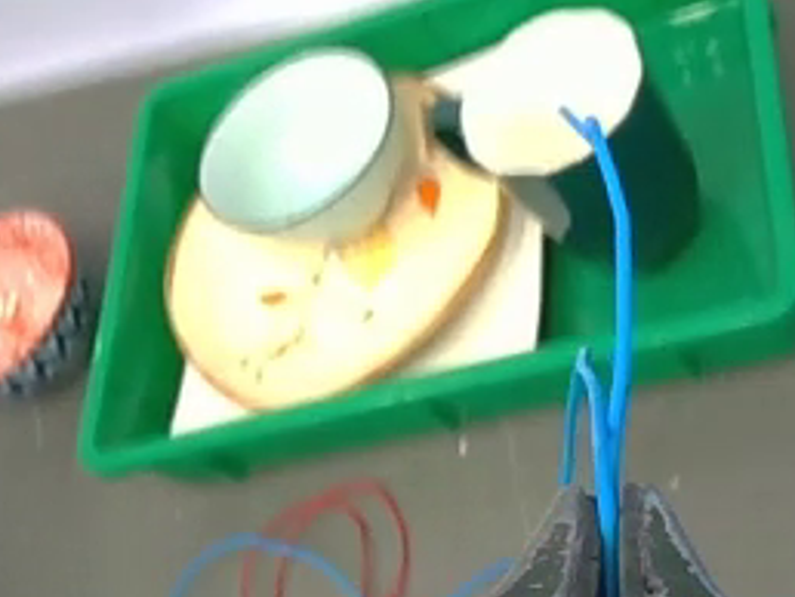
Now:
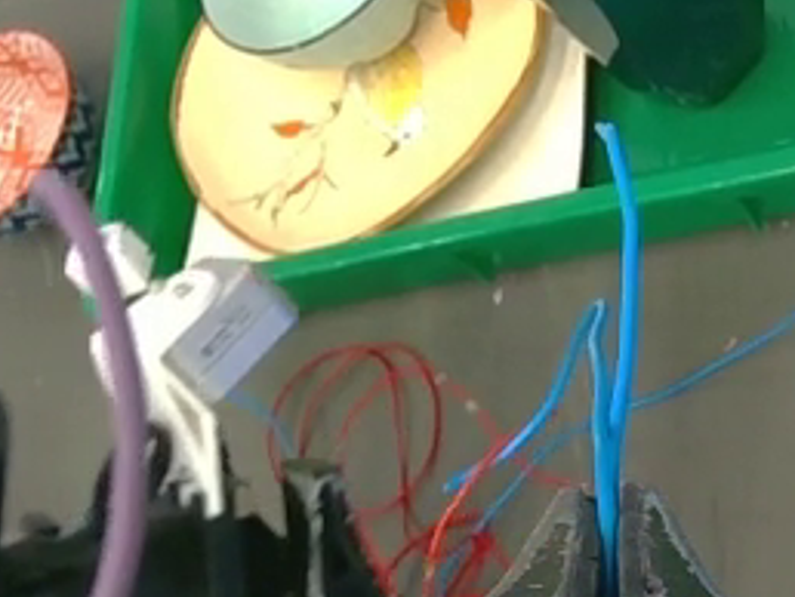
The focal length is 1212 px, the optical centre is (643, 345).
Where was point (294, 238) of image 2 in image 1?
[276, 396]
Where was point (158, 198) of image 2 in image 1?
[149, 363]
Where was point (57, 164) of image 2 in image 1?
[54, 335]
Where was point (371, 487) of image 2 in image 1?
out of view
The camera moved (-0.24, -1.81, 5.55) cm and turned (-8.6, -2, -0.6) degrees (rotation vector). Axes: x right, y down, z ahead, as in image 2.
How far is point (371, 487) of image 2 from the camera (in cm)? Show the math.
In image 1: out of view, so can't triangulate
Estimated depth ≈ 53.2 cm
